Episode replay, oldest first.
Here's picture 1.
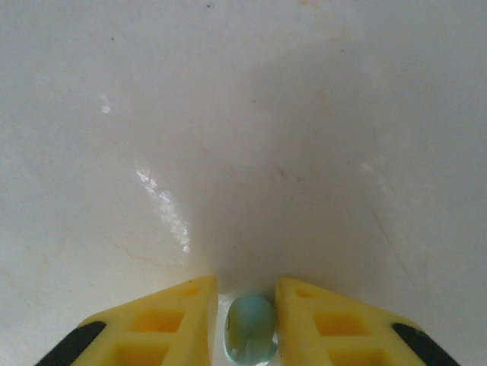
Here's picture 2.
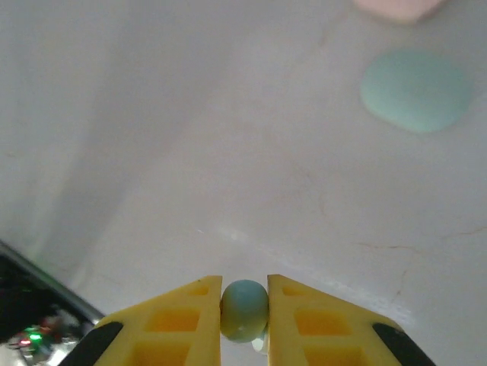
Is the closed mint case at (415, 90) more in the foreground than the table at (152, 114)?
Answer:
Yes.
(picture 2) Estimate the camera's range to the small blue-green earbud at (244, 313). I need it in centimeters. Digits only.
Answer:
7.9
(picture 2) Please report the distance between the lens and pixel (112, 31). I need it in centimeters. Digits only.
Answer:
29.6
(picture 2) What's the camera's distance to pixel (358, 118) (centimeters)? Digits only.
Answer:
21.1
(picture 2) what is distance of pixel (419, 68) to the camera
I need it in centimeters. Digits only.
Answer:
19.1
